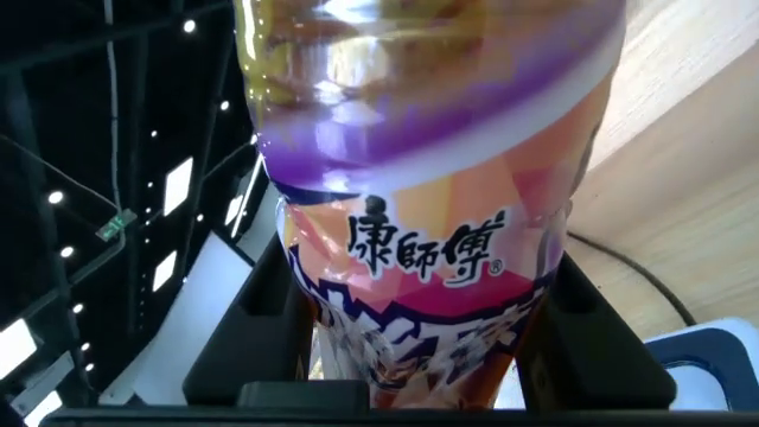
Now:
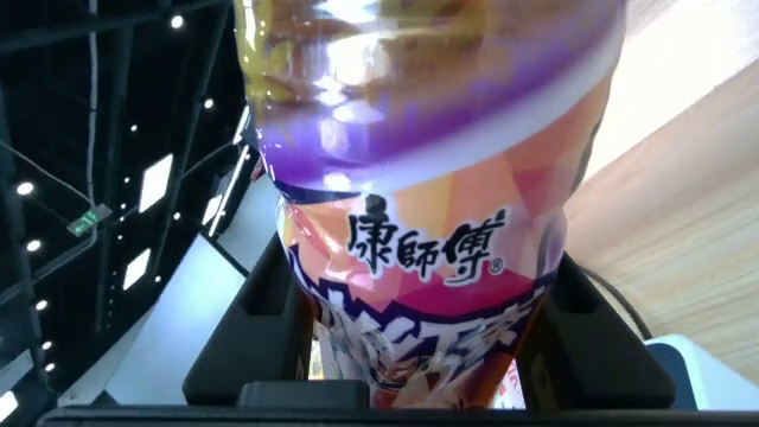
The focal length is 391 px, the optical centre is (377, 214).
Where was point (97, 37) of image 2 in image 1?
[114, 46]
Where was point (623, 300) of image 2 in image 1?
[656, 282]
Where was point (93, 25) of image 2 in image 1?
[109, 35]
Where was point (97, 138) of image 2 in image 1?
[120, 145]
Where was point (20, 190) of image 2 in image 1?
[51, 199]
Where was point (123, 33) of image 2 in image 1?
[139, 41]
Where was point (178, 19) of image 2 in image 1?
[190, 23]
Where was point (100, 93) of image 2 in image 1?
[120, 101]
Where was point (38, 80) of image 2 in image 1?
[61, 91]
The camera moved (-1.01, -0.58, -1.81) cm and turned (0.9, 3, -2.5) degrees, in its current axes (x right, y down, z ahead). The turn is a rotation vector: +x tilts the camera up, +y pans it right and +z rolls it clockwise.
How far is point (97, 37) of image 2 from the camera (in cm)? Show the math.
Match in image 1: (114, 46)
Lens distortion: small
Without the rotation = (114, 46) rotated by (-0.9, -3, 2.5) degrees = (93, 35)
Shift in x = 93 - 97 = -4 px, too small to triangulate
Estimated depth: about 260.3 cm
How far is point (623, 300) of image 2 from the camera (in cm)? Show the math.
Match in image 1: (656, 282)
Lens distortion: small
Without the rotation = (656, 282) rotated by (-0.9, -3, 2.5) degrees = (624, 297)
Shift in y = 297 - 300 = -3 px, too small to triangulate
Estimated depth: about 30.5 cm
